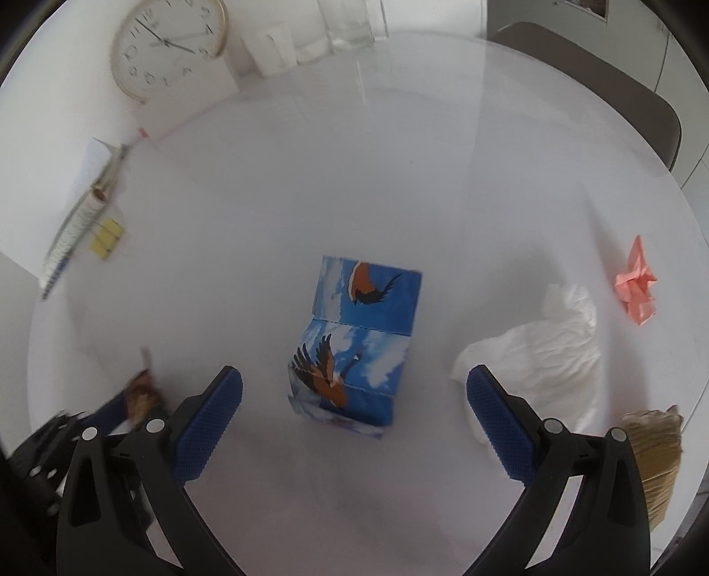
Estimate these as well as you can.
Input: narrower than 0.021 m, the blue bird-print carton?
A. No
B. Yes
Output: A. No
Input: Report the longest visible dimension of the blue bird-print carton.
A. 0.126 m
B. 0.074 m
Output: B. 0.074 m
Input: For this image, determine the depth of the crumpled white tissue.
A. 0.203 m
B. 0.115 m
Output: B. 0.115 m
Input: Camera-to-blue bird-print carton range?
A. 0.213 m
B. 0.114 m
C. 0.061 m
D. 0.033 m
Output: B. 0.114 m
